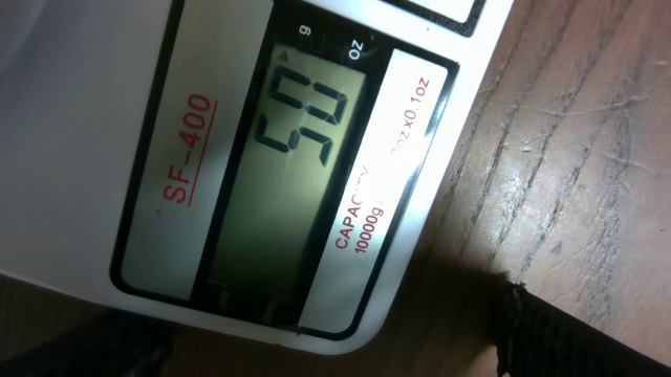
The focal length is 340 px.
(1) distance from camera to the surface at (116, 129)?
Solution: 0.068 meters.
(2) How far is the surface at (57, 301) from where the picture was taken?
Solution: 0.089 meters.
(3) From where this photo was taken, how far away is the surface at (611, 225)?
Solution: 0.092 meters.
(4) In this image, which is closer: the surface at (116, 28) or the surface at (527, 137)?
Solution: The surface at (116, 28).
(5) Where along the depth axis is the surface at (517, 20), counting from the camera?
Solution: 0.083 meters.
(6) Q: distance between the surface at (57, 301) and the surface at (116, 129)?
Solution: 0.055 meters.
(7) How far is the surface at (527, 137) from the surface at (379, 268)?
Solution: 0.051 meters.
